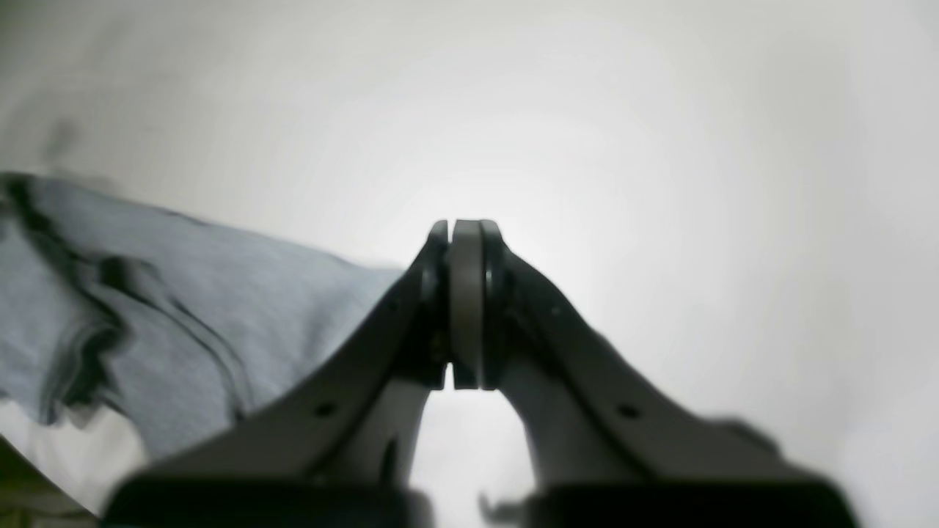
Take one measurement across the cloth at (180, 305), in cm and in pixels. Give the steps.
Real size ≈ 16.1 cm
Edge pixels: (144, 443), (203, 222)
Size in pixels = √((203 − 144)² + (443 − 222)²) = 229 px
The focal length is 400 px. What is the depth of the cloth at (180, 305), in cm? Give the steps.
Depth = focal length × real size ÷ size in pixels = 400 × 16.1 ÷ 229 = 28.1 cm
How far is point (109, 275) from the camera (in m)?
0.302
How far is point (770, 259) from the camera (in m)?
0.221
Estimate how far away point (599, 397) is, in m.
0.060
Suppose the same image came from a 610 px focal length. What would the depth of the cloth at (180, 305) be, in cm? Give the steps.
Depth = focal length × real size ÷ size in pixels = 610 × 16.1 ÷ 229 = 42.9 cm
